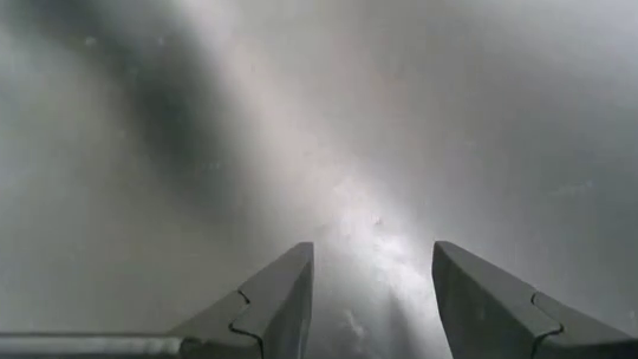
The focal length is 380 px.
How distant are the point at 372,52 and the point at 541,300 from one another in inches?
7.02

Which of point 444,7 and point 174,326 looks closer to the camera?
point 174,326

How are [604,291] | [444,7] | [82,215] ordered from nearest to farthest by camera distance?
[604,291] → [82,215] → [444,7]

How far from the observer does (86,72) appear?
0.751 feet

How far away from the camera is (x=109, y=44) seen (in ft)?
0.77

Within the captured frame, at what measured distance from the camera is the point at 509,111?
0.647ft

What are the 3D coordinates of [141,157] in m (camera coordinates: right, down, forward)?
(-0.092, -0.011, 0.204)

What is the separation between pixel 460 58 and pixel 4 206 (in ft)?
0.83

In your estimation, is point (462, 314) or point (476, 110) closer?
point (462, 314)

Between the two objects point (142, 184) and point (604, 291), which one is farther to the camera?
point (142, 184)

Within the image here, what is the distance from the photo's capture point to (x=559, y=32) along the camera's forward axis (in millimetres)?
214

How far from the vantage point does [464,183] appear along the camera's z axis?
0.604 feet

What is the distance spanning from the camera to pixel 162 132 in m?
0.21

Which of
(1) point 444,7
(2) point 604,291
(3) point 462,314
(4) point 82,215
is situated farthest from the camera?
(1) point 444,7

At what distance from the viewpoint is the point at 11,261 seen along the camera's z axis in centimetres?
18.9

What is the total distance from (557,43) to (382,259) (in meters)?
0.16

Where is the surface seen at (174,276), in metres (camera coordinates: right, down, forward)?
(-0.067, 0.045, 0.179)

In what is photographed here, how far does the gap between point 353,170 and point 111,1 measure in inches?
7.49

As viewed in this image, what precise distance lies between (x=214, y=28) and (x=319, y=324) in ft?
0.58

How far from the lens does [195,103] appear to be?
0.21 m

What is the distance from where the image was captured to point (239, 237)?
7.22 inches

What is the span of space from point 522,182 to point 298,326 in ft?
0.48

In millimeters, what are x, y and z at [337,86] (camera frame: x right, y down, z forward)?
(10, -50, 211)
